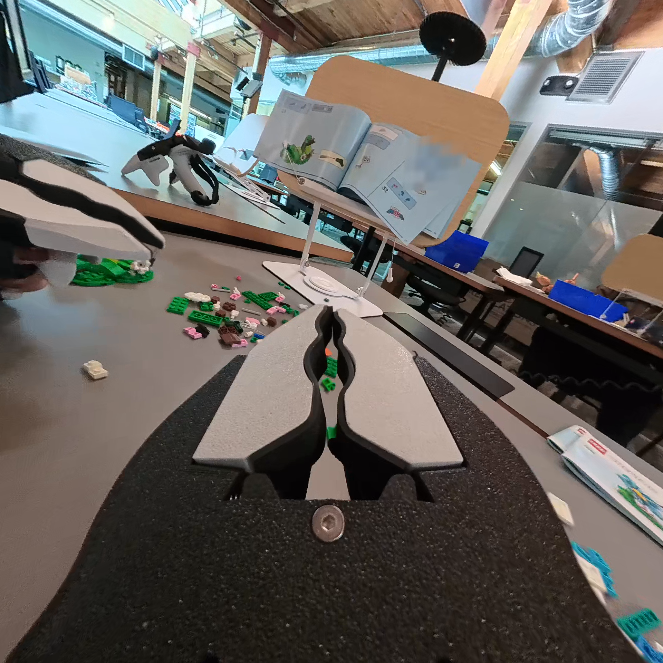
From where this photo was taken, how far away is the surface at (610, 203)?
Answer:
approx. 2.821 m
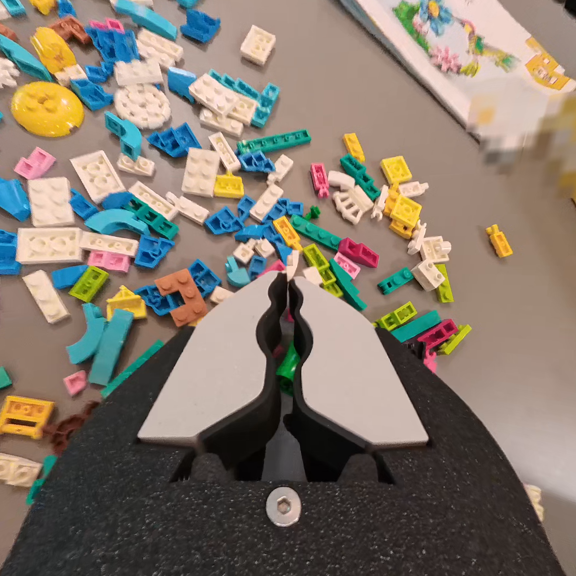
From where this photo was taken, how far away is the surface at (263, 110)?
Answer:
approx. 0.185 m
